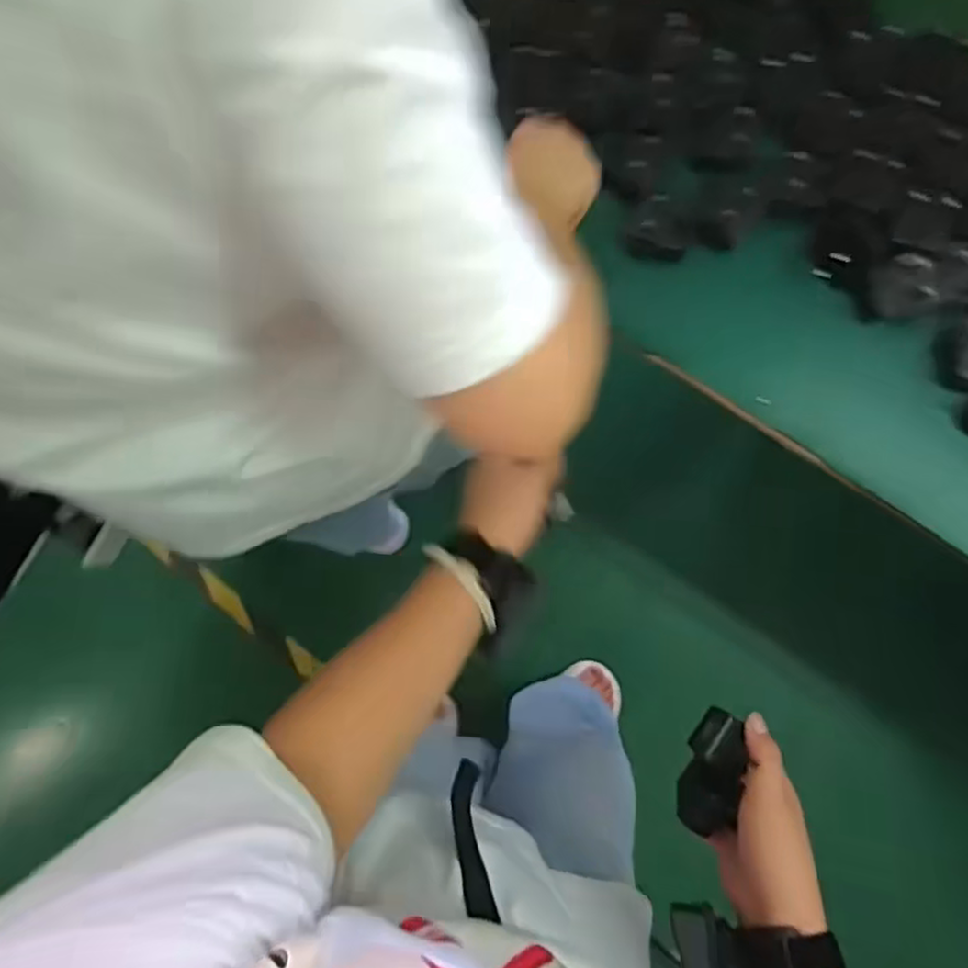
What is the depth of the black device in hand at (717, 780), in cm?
50.2
